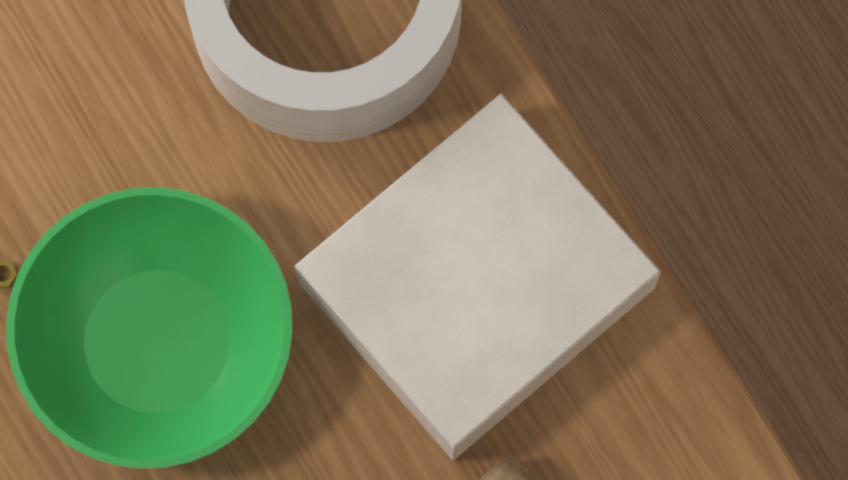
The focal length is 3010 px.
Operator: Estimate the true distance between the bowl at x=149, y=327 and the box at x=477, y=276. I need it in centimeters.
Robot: 12.8 centimeters.
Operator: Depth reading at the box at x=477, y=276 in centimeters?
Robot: 111.3 centimeters.
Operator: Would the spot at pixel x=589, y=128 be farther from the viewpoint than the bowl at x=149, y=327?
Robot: Yes.
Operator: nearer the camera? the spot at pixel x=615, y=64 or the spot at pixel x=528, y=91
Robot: The spot at pixel x=528, y=91.
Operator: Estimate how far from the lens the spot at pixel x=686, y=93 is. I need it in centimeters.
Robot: 201.3 centimeters.
